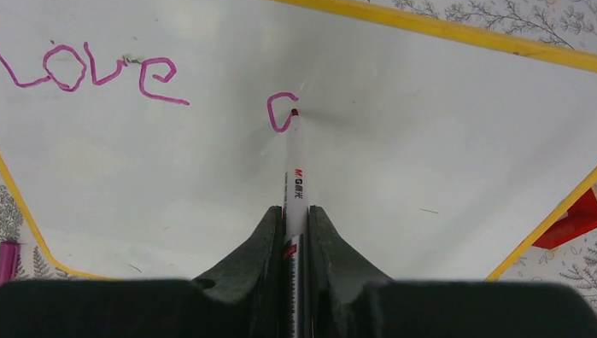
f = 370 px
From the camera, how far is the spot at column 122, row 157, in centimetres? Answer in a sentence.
In this image, the depth of the spot at column 122, row 157 is roughly 22.3 cm.
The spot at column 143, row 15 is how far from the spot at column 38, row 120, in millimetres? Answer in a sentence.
From the spot at column 38, row 120 to the spot at column 143, row 15 it is 104 mm.
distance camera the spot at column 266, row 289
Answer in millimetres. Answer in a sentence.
From where the picture was taken, the spot at column 266, row 289 is about 76 mm away.
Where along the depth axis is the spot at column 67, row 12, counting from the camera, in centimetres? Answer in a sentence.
The spot at column 67, row 12 sits 16.5 cm from the camera.
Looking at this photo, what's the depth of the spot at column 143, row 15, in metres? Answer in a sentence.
Measured from the camera, the spot at column 143, row 15 is 0.162 m away.
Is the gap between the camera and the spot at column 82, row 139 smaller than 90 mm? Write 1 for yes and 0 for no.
0
